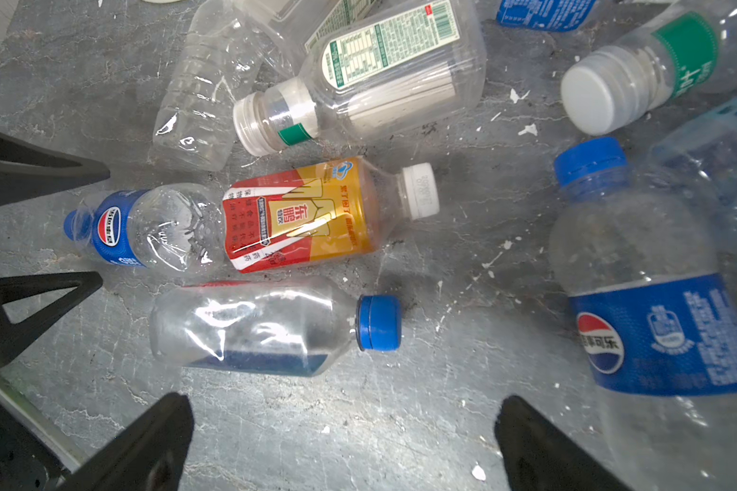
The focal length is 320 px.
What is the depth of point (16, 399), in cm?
30.7
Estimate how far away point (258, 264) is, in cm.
19.7
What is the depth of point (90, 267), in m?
0.303
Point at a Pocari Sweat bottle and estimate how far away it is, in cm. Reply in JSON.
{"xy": [280, 328], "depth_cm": 18.0}
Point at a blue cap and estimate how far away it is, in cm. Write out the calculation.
Location: (381, 308)
Endpoints: (358, 323), (401, 323)
Span in the image = 401 - 358 = 43 px
Physical span ~ 2.4 cm
Depth = focal length * physical span / span in the image = 320 * 2.4 / 43 = 17.9 cm
